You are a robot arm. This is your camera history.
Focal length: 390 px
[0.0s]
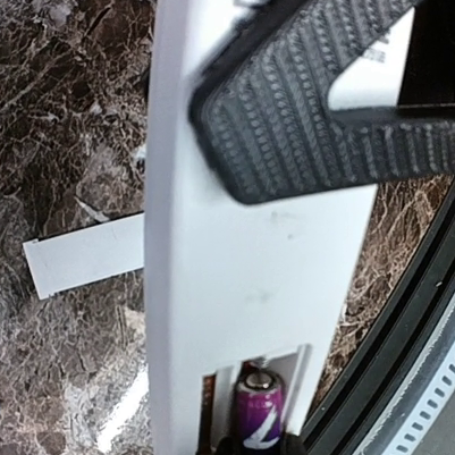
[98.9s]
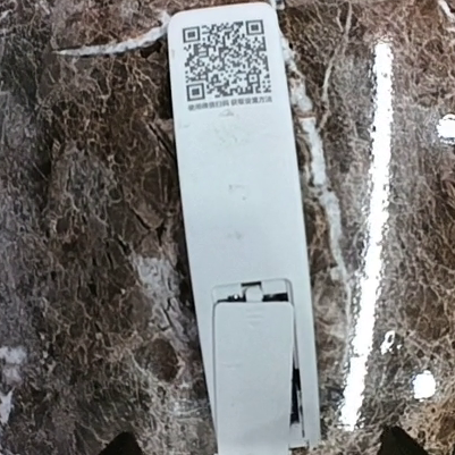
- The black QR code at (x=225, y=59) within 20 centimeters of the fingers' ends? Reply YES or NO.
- YES.
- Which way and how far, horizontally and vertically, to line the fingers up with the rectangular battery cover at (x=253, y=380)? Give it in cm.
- 0.2 centimeters left, then 0.1 centimeters up.
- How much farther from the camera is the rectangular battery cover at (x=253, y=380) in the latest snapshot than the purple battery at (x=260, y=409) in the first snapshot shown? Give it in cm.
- 3.8 centimeters.
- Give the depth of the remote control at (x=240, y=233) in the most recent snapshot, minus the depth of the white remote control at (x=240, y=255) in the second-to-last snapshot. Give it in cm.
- 5.6 centimeters.
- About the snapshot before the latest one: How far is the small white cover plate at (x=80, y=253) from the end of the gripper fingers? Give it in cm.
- 11.5 centimeters.
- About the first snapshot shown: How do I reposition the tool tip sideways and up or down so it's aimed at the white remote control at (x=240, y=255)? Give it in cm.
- 0.4 centimeters left, then 6.3 centimeters up.
